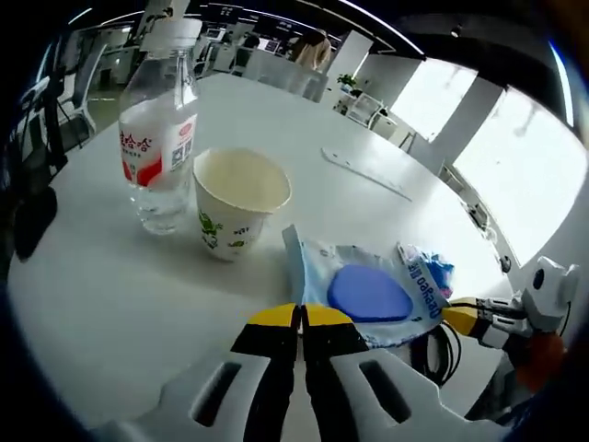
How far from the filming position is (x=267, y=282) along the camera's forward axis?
170mm

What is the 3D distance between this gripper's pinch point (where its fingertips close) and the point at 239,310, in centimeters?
5.6

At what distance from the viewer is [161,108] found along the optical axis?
0.075 m

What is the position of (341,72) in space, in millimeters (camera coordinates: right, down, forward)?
(1082, -3867, 3937)

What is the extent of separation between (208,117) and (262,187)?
294 mm

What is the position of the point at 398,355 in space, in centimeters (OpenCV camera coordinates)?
(11.2, 15.6, 16.2)

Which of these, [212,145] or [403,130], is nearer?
[212,145]

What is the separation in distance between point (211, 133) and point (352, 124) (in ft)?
2.263

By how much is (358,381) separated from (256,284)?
132mm

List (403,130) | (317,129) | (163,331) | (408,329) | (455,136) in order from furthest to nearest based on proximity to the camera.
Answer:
(403,130) → (455,136) → (317,129) → (408,329) → (163,331)

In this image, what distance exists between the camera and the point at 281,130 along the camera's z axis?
404 millimetres

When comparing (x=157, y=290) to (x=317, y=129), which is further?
(x=317, y=129)

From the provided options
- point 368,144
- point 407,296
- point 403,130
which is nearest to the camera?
point 407,296

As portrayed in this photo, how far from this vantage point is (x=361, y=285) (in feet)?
0.589

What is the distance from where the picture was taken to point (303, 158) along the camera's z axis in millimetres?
352

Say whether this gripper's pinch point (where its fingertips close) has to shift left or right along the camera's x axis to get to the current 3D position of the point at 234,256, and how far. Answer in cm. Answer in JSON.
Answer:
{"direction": "left", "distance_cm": 5.5}

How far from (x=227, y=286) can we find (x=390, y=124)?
11.672 feet

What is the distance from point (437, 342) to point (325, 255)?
0.766 feet

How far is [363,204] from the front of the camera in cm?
33.6

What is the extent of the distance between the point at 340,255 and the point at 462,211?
1.193 metres

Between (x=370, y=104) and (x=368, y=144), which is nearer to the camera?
(x=368, y=144)

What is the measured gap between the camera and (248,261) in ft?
0.575

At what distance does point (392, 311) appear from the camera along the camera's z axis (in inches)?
6.59

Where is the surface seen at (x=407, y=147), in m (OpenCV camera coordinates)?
(1.753, -1.188, 2.699)

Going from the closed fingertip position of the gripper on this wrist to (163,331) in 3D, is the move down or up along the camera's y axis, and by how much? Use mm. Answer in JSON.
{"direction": "down", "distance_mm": 33}

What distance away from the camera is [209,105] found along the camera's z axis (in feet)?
1.201

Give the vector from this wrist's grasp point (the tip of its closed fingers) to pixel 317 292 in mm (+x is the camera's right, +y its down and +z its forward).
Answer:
(17, 10, 32)
